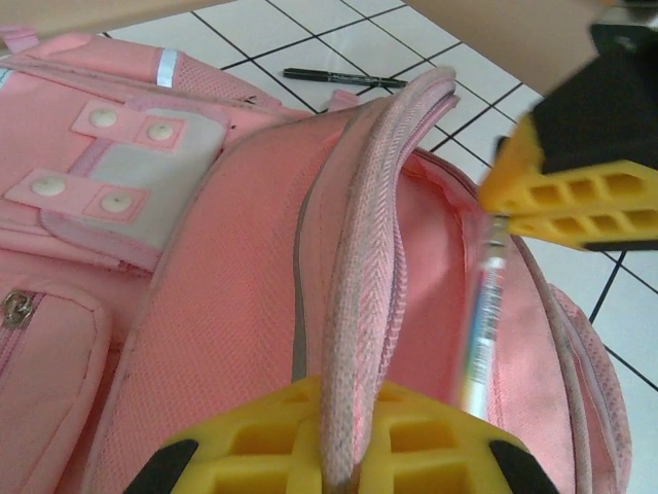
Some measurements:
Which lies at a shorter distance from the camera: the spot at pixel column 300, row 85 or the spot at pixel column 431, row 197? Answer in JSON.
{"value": "spot at pixel column 431, row 197"}

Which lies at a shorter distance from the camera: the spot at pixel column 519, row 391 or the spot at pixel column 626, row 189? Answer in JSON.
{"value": "spot at pixel column 626, row 189"}

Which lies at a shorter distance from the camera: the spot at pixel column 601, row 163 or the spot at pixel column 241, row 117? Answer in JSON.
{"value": "spot at pixel column 601, row 163"}

